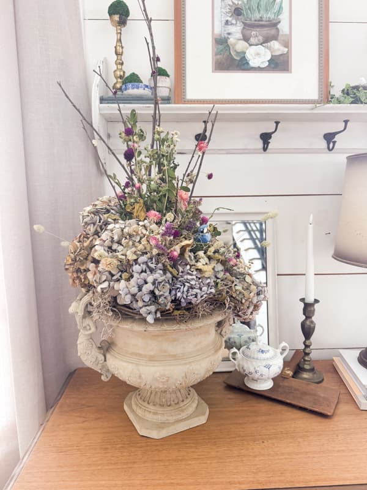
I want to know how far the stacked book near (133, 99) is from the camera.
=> Approximately 1.29 m.
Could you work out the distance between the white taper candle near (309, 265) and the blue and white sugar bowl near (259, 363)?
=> I get 0.30 m.
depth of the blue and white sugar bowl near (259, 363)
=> The camera is 1.21 m from the blue and white sugar bowl near (259, 363).
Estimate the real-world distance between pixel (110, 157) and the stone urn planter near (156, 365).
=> Looks like 0.67 m.
